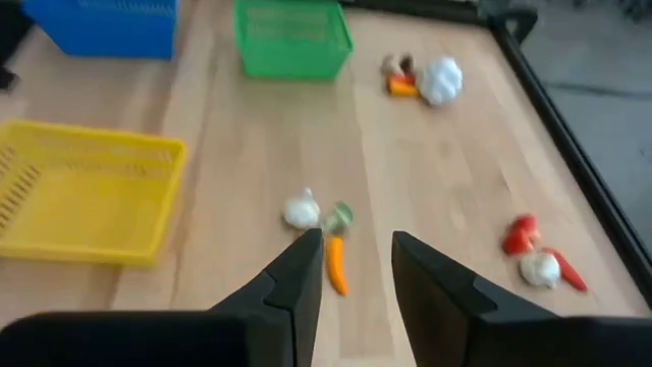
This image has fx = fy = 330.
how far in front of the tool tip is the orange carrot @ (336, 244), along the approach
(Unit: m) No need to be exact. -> Around 0.18 m to go.
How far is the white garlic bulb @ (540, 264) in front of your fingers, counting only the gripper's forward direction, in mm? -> 188 mm along the approach axis.
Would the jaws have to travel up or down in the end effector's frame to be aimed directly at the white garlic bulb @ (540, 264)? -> You'd move down.
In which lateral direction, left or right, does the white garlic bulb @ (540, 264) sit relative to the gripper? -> The white garlic bulb @ (540, 264)? right.
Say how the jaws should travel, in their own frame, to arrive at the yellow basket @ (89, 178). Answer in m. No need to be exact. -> It's 0.24 m to the left, 0.05 m down and 0.21 m forward.
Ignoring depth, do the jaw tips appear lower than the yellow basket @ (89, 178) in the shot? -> Yes.
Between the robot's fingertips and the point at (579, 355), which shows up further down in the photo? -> In the photo, the point at (579, 355) appears further down.
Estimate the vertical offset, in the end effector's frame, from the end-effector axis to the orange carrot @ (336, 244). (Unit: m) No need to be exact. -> In the gripper's frame, the vertical correction needed to align with the orange carrot @ (336, 244) is 0.11 m down.
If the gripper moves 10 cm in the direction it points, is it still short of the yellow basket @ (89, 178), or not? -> Yes
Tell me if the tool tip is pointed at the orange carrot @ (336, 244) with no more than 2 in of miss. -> No
